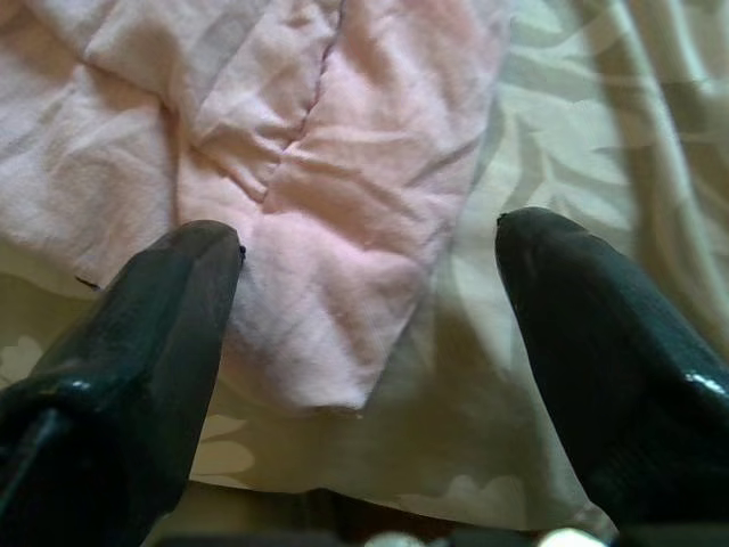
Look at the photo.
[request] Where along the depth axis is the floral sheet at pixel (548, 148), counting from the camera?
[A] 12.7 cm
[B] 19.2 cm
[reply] A
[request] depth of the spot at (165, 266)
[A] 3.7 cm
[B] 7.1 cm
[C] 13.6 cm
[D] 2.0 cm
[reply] B
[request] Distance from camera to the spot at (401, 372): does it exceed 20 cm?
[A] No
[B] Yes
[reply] A
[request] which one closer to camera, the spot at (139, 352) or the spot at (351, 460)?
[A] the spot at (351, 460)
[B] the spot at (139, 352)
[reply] B
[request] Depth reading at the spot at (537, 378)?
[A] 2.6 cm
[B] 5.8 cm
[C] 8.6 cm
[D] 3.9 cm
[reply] C
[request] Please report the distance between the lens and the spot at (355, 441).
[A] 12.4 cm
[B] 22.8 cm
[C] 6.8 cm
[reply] A
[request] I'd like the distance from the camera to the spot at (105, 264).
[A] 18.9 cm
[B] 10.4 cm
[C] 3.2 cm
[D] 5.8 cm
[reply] B
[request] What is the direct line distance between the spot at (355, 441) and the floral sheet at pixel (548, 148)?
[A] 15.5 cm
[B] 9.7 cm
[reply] B
